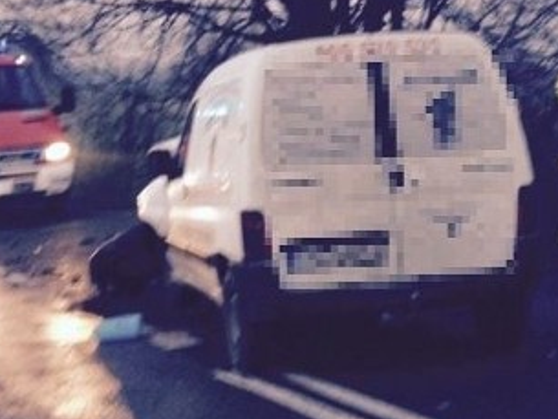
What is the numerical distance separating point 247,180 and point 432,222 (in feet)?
3.30

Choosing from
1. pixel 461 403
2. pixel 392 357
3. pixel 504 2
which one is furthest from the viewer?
pixel 504 2

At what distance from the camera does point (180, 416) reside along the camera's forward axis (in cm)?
746

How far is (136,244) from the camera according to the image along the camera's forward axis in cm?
1208

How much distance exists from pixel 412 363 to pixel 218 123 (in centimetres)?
180

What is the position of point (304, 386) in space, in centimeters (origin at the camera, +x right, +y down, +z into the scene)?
(14, 94, 805)

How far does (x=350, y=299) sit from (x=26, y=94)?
13.1 metres

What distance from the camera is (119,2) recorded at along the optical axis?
21.6 metres

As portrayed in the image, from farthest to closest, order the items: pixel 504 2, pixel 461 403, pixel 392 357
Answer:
pixel 504 2 > pixel 392 357 > pixel 461 403

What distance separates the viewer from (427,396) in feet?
25.2

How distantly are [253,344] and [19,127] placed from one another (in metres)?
11.6

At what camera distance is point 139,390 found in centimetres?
819

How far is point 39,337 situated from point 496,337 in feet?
10.6

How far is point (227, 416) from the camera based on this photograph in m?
7.41

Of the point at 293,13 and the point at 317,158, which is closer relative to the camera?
the point at 317,158

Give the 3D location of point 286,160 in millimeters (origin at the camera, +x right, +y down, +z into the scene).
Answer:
(39, -262, 7983)

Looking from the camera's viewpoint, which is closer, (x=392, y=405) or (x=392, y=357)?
(x=392, y=405)

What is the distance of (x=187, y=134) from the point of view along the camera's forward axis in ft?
33.2

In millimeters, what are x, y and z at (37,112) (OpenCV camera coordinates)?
(-3217, -1291, 19992)

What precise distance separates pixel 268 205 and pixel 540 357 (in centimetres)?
186

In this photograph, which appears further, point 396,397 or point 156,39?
point 156,39

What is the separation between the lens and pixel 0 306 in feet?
38.8

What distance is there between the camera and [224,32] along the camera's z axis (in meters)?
21.8
